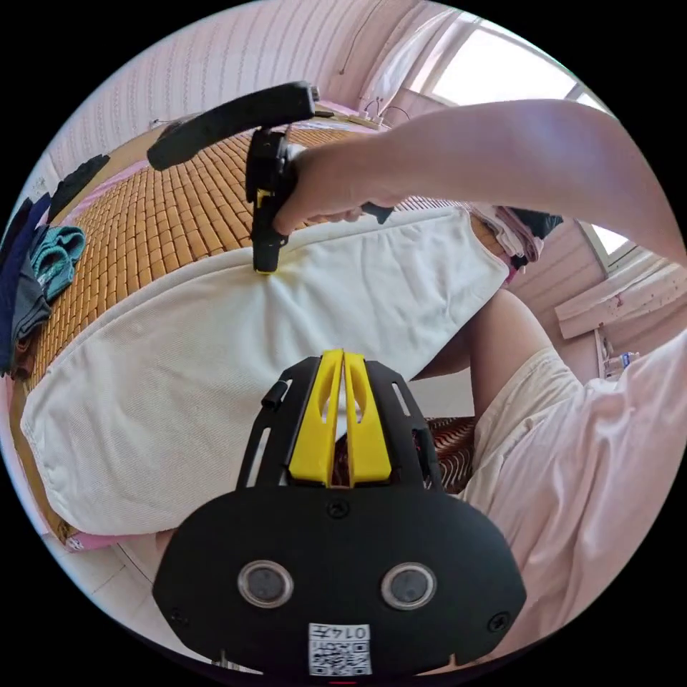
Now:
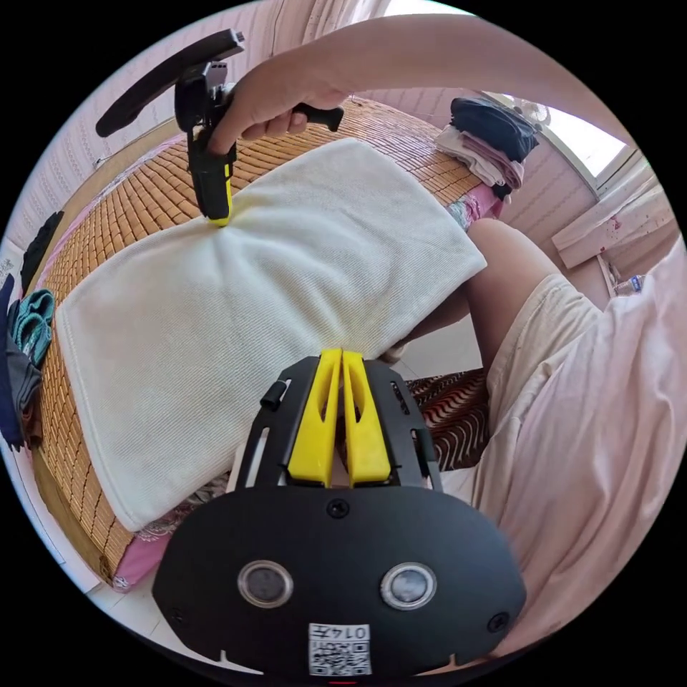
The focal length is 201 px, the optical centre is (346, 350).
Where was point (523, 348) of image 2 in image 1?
[511, 404]
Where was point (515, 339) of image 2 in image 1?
[505, 396]
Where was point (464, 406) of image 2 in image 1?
[453, 445]
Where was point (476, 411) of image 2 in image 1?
[464, 450]
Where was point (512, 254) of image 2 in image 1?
[515, 326]
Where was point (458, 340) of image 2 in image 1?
[449, 389]
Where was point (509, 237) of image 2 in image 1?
[516, 312]
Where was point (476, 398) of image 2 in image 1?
[465, 440]
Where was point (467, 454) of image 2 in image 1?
[452, 483]
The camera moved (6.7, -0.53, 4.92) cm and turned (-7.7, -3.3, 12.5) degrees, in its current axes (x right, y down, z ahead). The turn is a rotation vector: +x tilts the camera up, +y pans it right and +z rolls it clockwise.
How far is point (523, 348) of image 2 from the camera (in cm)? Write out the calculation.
Same point in image 1: (511, 404)
Lens distortion: too large to triangulate
Depth ≈ 20.9 cm
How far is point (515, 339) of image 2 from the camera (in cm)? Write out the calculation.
Same point in image 1: (505, 396)
Lens distortion: too large to triangulate
Depth ≈ 22.6 cm
